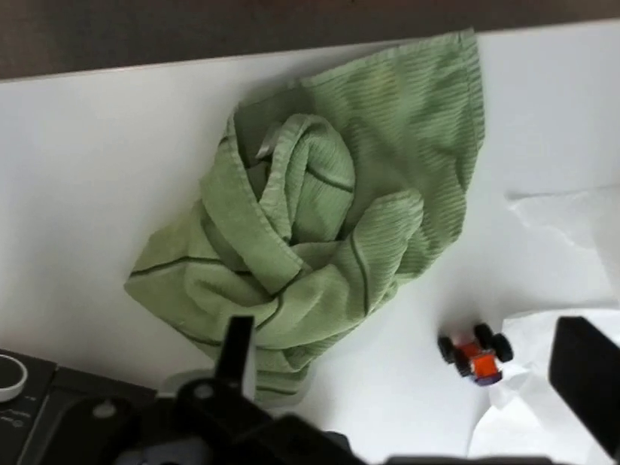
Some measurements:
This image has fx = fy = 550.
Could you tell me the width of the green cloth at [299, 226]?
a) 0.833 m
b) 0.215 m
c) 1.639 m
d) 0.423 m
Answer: b
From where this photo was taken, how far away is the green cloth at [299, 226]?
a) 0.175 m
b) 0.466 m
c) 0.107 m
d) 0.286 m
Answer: b
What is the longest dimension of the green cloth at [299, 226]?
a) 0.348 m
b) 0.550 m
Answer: a
